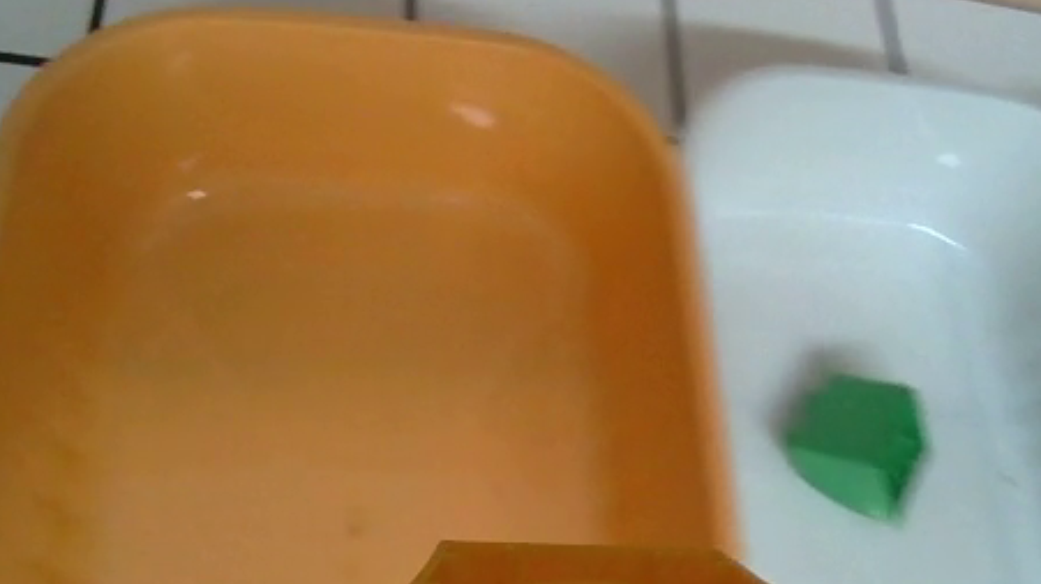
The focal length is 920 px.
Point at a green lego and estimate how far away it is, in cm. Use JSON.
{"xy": [855, 439], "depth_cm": 27.5}
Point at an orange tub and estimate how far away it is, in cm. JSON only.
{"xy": [331, 298], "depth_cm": 27.0}
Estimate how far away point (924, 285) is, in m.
0.332
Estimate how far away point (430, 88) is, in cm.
25.1
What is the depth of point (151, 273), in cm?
25.8
